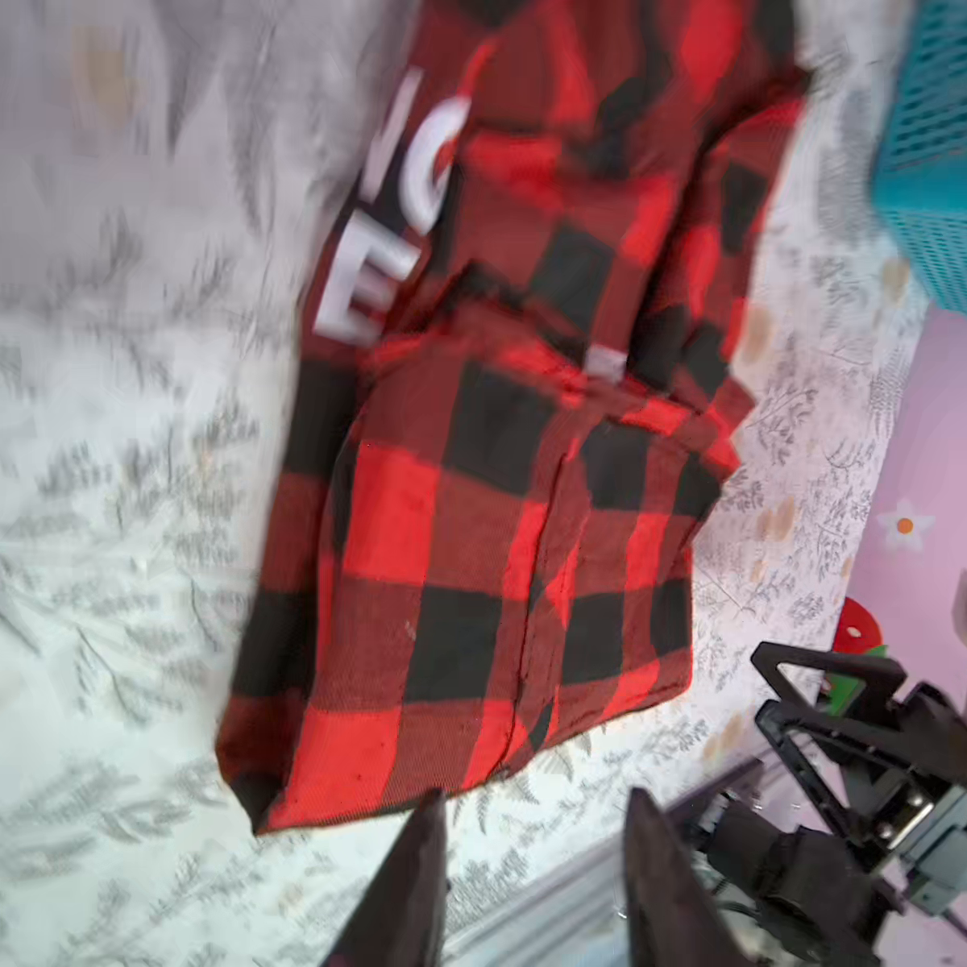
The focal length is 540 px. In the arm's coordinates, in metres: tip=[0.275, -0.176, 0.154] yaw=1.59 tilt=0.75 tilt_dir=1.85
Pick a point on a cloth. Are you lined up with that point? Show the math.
Cloth: pixel (591, 126)
Going straight down, the gripper lands at: (278, 573)
Error right in the image ≈ 0.132 m
Error up in the image ≈ 0.150 m
Image right, in the arm's axes = (cos(yaw), sin(yaw)) = (cos(1.59), sin(1.59)) = (-0.019, 1.000)
Image up, in the arm's axes = (-sin(yaw), cos(yaw)) = (-1.000, -0.019)
Move = error right · image right + error up · image up = 0.132 · (-0.019, 1.000) + 0.150 · (-1.000, -0.019) = (-0.153, 0.129) m
New position = tip + move = (0.275, -0.176) + (-0.153, 0.129) = (0.122, -0.047) m
Distance to move = √((-0.153)² + 0.129²) = 0.200 m
Lined up (within 0.02 m)? 0.200 ≥ 0.02, so no
